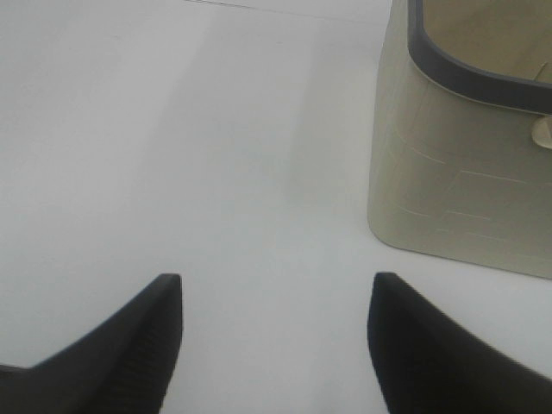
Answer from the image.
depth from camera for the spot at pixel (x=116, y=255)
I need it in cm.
39 centimetres

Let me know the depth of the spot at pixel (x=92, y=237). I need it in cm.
39 centimetres

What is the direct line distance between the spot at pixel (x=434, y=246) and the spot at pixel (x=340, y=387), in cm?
15 centimetres

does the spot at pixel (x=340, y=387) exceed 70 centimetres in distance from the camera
no

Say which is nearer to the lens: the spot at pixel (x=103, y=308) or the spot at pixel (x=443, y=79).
the spot at pixel (x=443, y=79)

